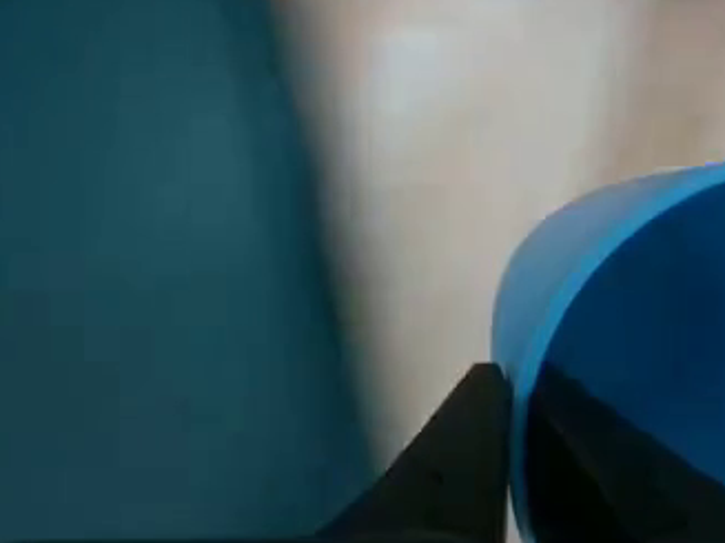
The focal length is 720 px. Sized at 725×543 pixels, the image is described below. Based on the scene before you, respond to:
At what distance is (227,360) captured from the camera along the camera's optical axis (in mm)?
247

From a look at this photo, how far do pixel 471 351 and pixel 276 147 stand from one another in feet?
0.315

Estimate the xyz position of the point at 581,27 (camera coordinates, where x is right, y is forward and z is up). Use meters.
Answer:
(0.080, 0.251, 0.088)

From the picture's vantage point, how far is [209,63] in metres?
0.248

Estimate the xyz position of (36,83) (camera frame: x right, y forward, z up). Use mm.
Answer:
(-108, 253, 63)

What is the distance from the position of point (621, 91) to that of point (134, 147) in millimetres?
171

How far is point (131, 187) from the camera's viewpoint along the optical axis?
0.250m

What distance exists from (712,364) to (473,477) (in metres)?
0.106

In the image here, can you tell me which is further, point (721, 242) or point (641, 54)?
point (641, 54)

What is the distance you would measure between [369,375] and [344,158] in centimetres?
7.5

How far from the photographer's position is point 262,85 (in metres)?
0.247

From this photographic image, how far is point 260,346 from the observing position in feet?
0.813

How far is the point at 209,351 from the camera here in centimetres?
24.7

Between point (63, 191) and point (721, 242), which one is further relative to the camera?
point (63, 191)

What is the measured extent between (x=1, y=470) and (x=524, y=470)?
0.221 meters

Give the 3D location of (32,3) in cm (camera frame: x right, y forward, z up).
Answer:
(-10.9, 25.1, 8.9)

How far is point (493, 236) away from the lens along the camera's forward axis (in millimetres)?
251

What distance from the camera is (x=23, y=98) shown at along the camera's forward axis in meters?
0.254

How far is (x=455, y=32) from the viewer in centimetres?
25.4

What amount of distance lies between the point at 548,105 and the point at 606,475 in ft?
0.677
